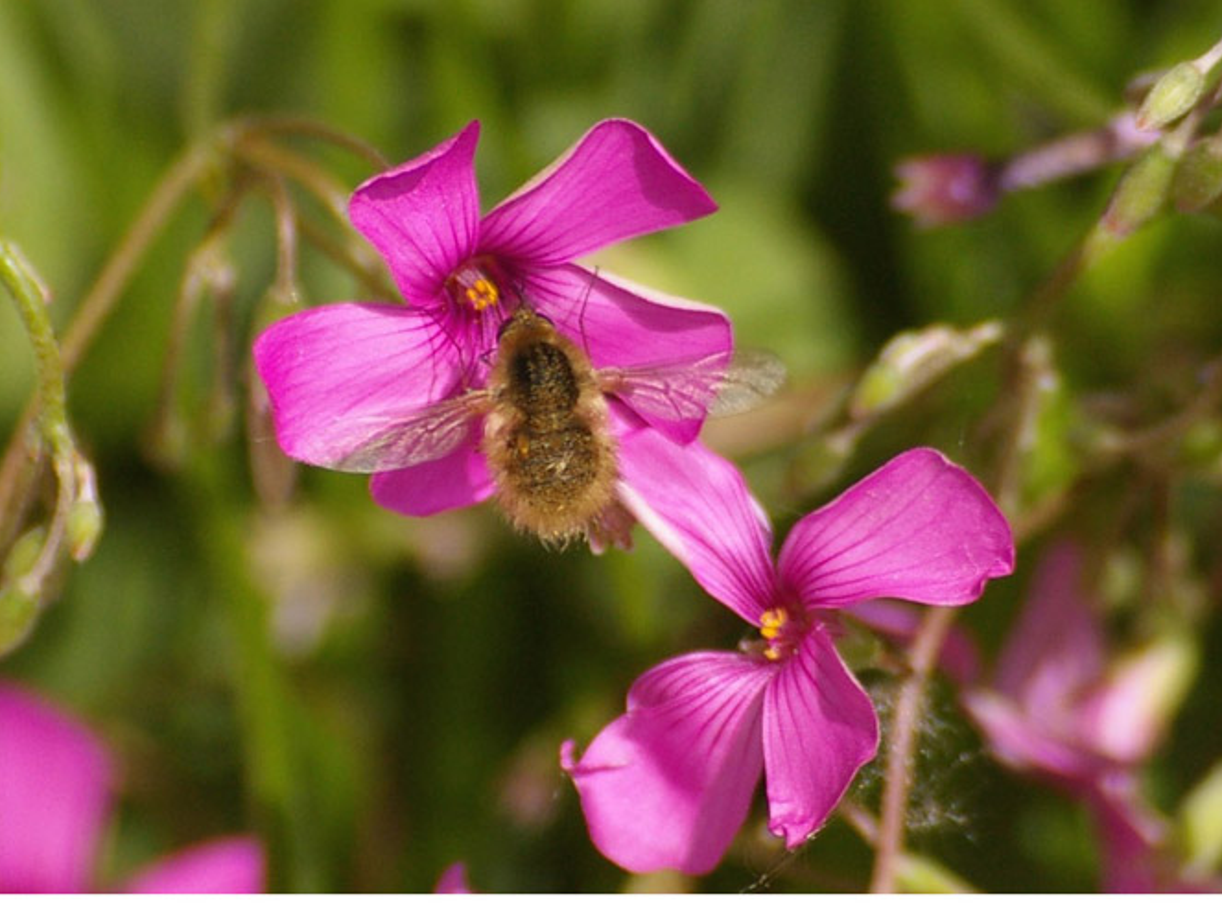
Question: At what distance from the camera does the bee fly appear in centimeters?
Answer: 11.6 cm

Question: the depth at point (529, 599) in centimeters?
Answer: 17.0 cm

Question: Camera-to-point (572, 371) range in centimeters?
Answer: 11.8 cm

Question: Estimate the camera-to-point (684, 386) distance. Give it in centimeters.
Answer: 11.6 cm

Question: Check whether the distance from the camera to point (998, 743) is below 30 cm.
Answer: yes

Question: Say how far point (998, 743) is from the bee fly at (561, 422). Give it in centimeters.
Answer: 3.1 cm

